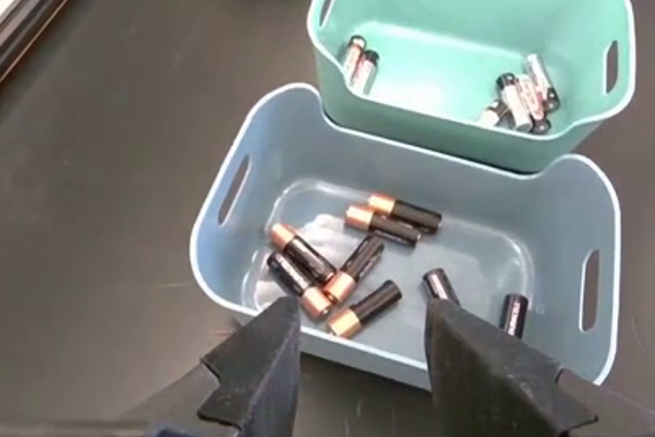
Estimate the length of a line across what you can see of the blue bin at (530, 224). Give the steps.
Actual size ≈ 20.4 cm
Edges: (208, 196), (616, 301)
Apparent size = √((616 − 208)² + (301 − 196)²) = 421 px
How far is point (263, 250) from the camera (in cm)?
33.0
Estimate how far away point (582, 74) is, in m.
0.382
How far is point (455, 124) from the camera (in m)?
0.330
